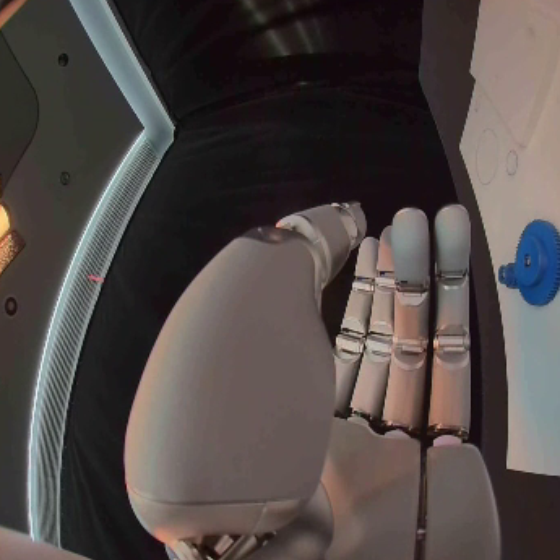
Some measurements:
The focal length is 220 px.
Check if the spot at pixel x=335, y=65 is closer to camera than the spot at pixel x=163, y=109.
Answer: yes
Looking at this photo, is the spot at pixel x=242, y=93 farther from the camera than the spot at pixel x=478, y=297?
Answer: yes
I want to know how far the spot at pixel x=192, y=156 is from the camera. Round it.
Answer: I'd say 1.3 metres.
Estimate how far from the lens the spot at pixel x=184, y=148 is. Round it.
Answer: Around 1.4 metres.
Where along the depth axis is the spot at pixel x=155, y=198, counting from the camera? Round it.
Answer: It's 1.2 metres away.
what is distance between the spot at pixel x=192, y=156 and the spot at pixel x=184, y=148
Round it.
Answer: Estimated: 0.2 metres.
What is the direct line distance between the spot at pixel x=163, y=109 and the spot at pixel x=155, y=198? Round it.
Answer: Around 0.7 metres, point to point.
